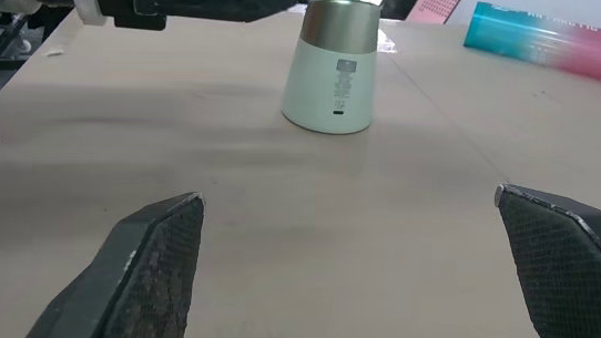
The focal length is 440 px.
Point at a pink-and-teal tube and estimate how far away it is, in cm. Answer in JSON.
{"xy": [583, 50], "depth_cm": 57.4}
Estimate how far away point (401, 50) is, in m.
0.573
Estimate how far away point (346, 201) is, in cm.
27.3
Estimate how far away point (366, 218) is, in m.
0.259
